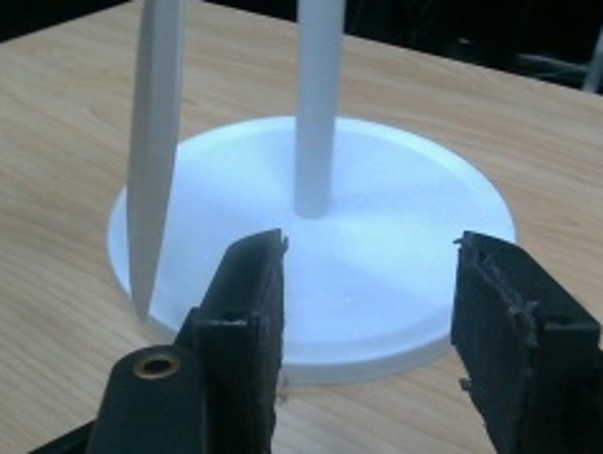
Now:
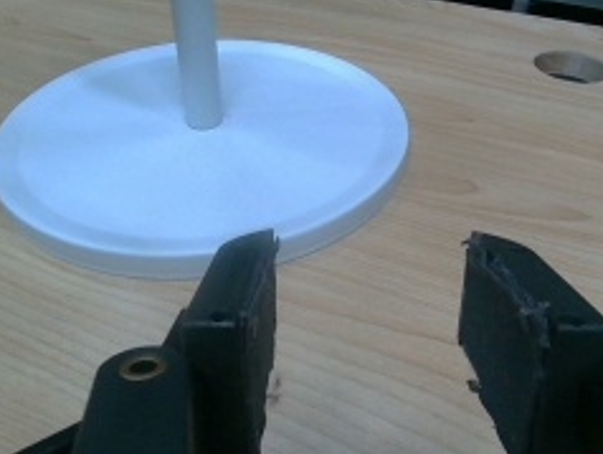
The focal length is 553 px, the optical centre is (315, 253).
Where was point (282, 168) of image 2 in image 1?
[389, 270]
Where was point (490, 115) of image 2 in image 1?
[596, 219]
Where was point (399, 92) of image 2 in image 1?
[500, 185]
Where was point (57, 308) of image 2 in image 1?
hidden
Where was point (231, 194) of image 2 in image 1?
[340, 295]
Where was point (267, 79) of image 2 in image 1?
[370, 165]
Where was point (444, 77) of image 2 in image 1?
[546, 170]
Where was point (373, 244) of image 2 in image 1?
hidden
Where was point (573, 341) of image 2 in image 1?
on the gripper
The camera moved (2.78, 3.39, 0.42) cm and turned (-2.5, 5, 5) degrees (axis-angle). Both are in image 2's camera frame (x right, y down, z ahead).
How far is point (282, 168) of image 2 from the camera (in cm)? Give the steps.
Match in image 1: (389, 270)
Lens distortion: small
Corrected for the turn = (389, 270) rotated by (2.5, -5, -5) degrees = (341, 241)
Shift in y = 241 - 168 = 73 px
Pixels from centre = 241 - 253 = -12 px
Depth = (focal length · move down - pixels from centre · move ahead) / shift = (553 · 3.39 - (-12) · 0.42) / 73 = (1874.67 - (-5.04)) / 73 = 1879.71 / 73 = 25.7 cm
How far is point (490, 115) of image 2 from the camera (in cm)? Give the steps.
Match in image 1: (596, 219)
Lens distortion: small
Corrected for the turn = (596, 219) rotated by (2.5, -5, -5) degrees = (534, 175)
Shift in y = 175 - 115 = 60 px
Pixels from centre = 175 - 253 = -78 px
Depth = (focal length · move down - pixels from centre · move ahead) / shift = (553 · 3.39 - (-78) · 0.42) / 60 = (1874.67 - (-32.76)) / 60 = 1907.43 / 60 = 31.8 cm
